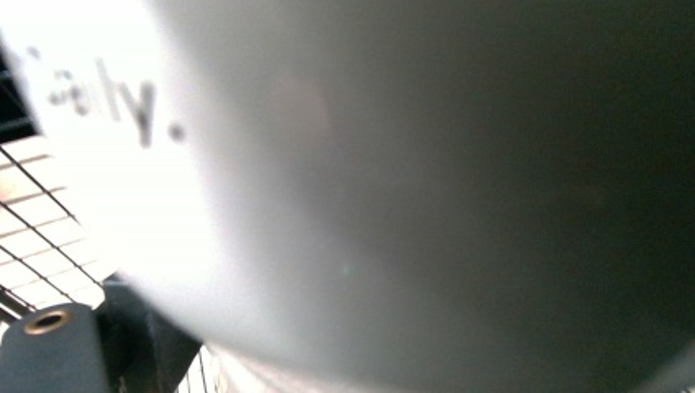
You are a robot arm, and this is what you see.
[INFO] camera depth of the spot at (105, 326): 2.6 inches
[INFO] the spot at (63, 338) range from camera: 2.3 inches
[INFO] camera range to the spot at (81, 326): 2.4 inches
[INFO] the spot at (141, 365) distance from viewpoint: 2.7 inches
[INFO] sensor-to-spot at (76, 341) distance: 2.3 inches
